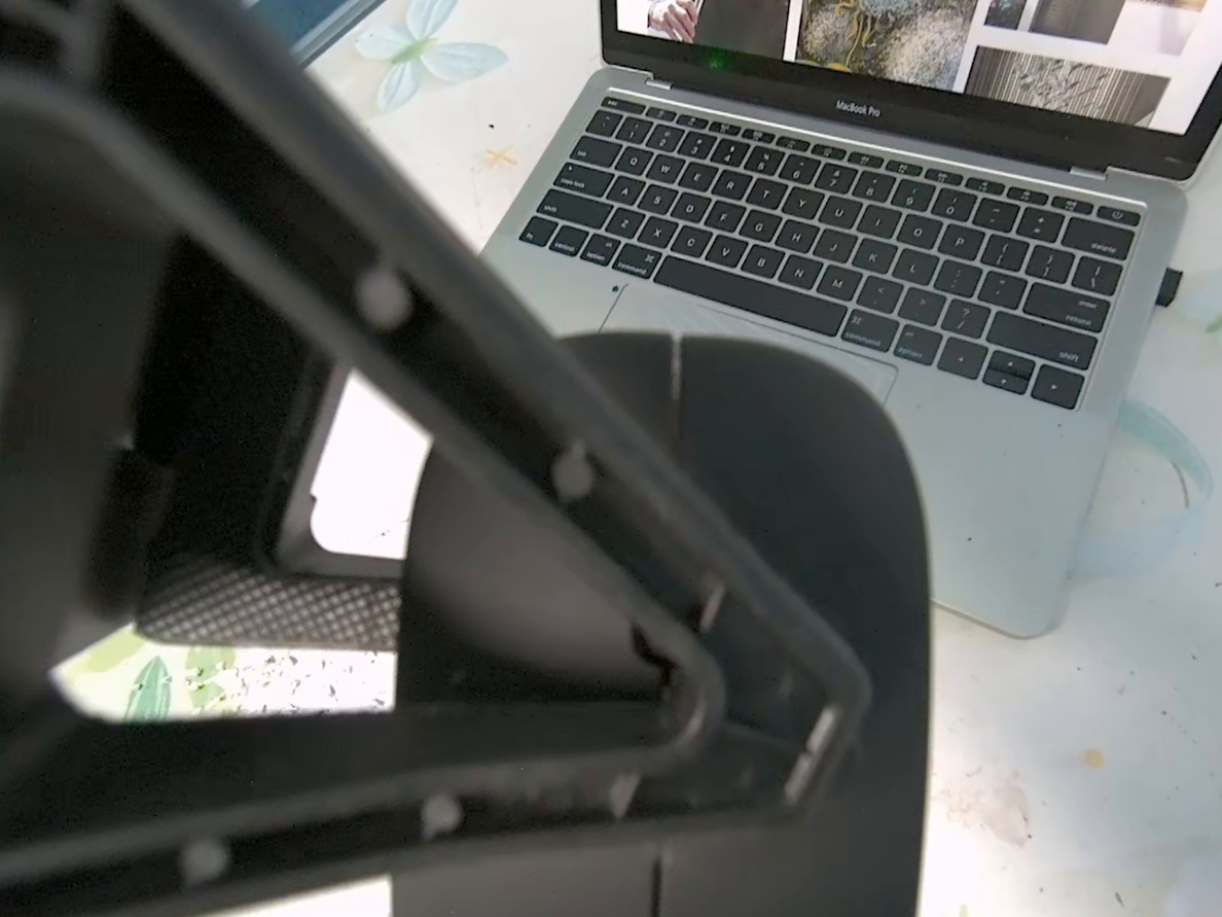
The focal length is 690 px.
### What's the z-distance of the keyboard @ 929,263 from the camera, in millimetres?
It's roughly 324 mm from the lens.

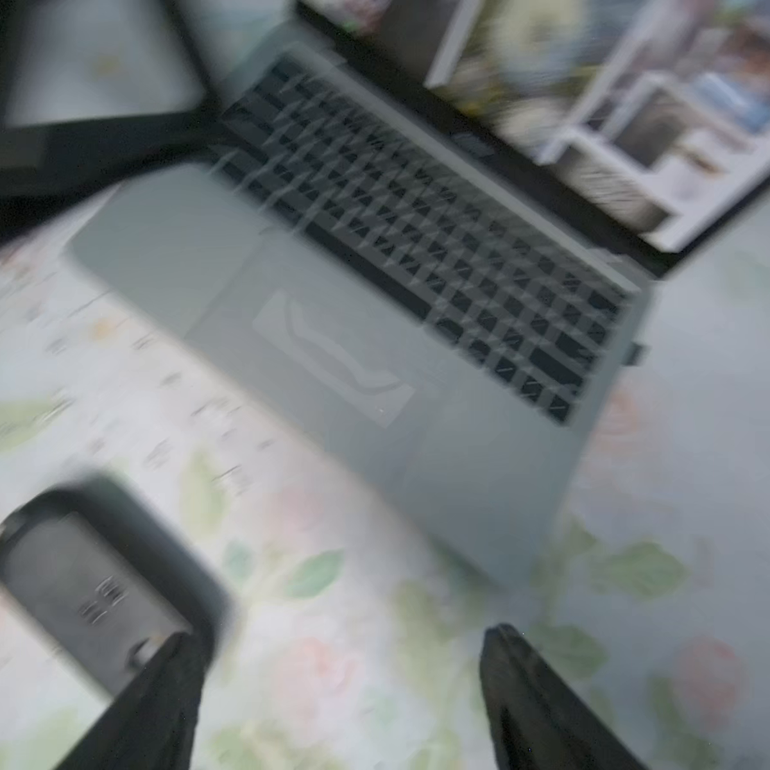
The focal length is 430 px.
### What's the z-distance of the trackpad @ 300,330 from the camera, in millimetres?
It's roughly 259 mm from the lens.

